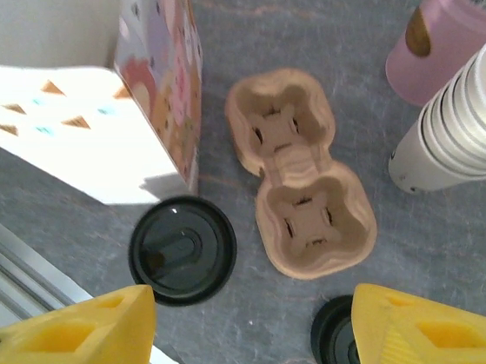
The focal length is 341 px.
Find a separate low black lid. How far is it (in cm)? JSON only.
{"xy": [334, 343], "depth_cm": 31.2}
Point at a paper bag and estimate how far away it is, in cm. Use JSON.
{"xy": [148, 79], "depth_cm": 19.0}
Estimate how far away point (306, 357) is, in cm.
35.1
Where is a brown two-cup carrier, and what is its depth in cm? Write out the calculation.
Pixel: (300, 185)
Opposite edges: (271, 71), (331, 272)
Size in the image = sqrt((331 - 271)**2 + (272 - 71)**2) = 210 px
Actual size ~ 21.2 cm
Depth = focal length * actual size / size in the image = 341 * 21.2 / 210 = 34.4 cm
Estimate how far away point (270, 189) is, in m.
0.330
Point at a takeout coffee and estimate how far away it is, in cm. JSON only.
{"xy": [181, 248], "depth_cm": 26.7}
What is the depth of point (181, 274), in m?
0.262
